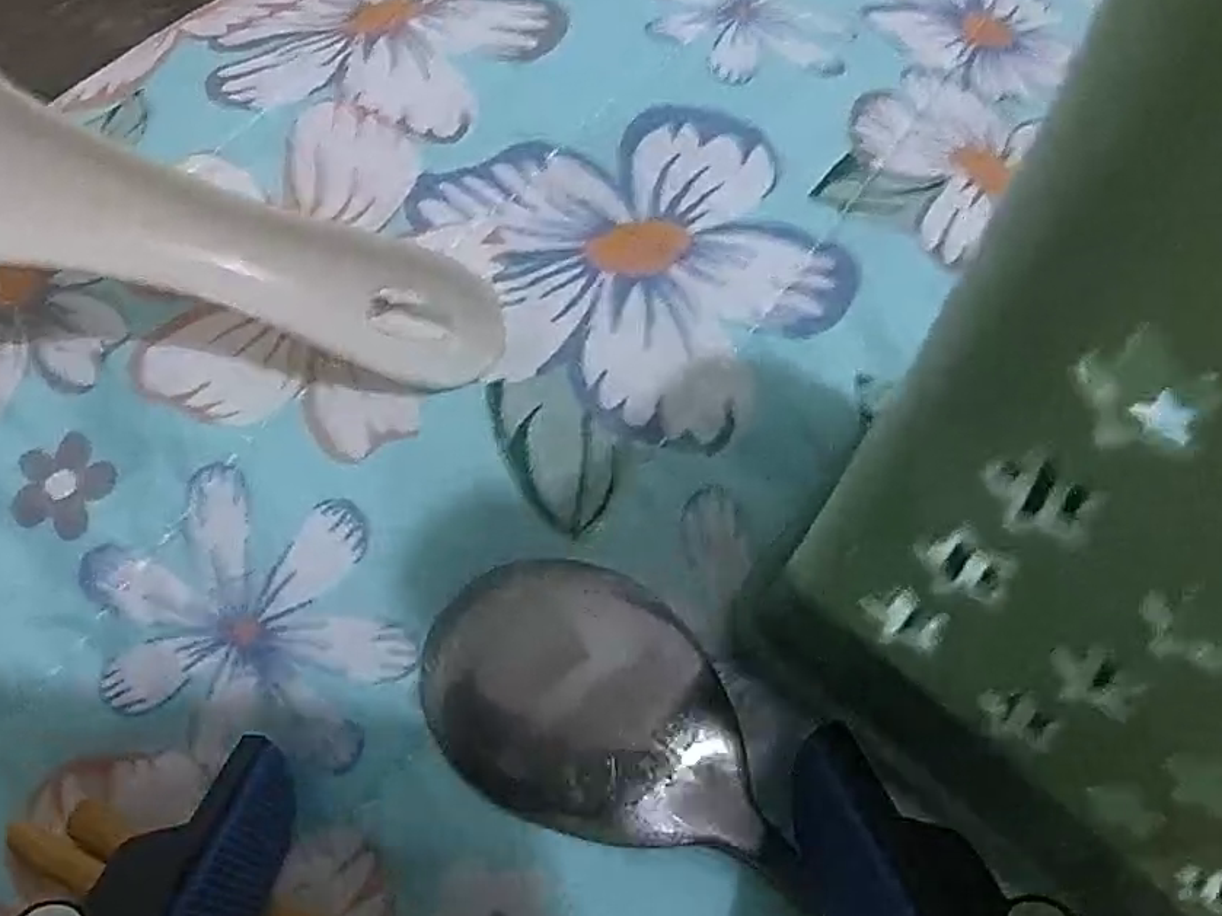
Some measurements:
Can you estimate how wide the metal spoon actually is? (Unit: mm) Reply in plain English.
Around 47 mm across.

How far away does the metal spoon sit from the point where this was shot? (Unit: mm) Reply in plain English.
Depth: 129 mm.

